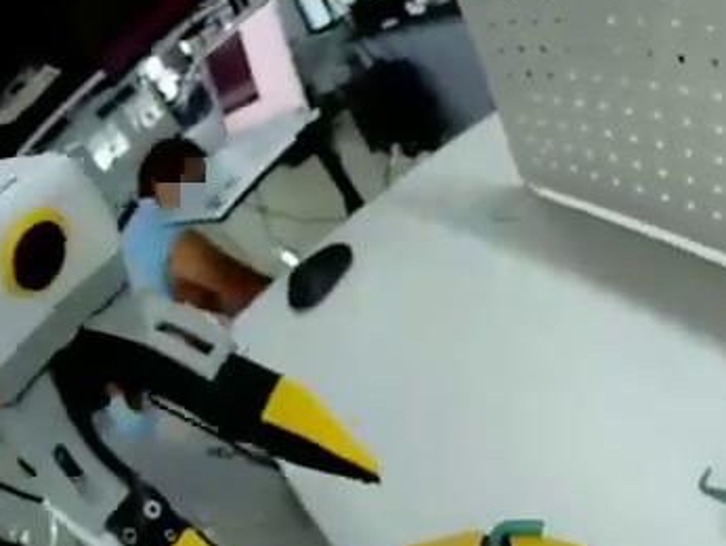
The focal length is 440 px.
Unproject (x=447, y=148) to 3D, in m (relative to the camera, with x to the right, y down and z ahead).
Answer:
(0.125, -0.198, 0.675)

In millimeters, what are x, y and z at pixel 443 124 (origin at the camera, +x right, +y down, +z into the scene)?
(455, -920, 2622)

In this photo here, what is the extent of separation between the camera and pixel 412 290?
45.9 cm

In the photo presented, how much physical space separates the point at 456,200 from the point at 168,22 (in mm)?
645

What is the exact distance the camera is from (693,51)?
20.4cm

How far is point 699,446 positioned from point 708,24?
0.28 meters

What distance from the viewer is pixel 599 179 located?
0.37 metres

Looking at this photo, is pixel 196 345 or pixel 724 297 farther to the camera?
pixel 724 297

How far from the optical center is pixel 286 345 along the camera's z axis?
0.50 m

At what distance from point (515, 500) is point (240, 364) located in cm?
20.1

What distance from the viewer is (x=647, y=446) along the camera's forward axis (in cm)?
22.4

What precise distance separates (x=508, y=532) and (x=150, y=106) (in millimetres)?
5100

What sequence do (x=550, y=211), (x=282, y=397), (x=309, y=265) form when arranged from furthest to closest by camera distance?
(x=309, y=265) → (x=550, y=211) → (x=282, y=397)

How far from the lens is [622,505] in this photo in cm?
20.8

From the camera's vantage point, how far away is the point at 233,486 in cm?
39.1

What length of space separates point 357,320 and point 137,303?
317 millimetres

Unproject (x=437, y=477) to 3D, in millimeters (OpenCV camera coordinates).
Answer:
(48, 146, 292)

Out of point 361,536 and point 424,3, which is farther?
point 424,3

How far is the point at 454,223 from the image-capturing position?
509mm

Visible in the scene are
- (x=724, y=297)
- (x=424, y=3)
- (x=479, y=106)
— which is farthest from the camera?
(x=424, y=3)

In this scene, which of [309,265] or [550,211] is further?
[309,265]

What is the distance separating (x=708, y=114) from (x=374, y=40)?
270.9 cm

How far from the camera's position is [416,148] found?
273.6 centimetres
